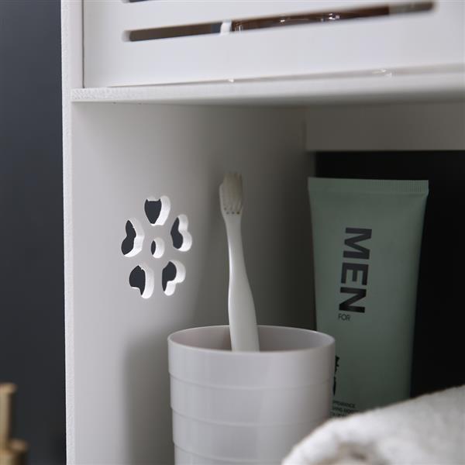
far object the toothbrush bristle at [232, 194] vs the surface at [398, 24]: the toothbrush bristle at [232, 194]
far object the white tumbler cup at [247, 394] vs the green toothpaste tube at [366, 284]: the green toothpaste tube
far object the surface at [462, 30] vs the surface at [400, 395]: the surface at [400, 395]
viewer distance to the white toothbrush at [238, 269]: 642 mm
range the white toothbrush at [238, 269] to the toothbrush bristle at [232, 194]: 40 mm
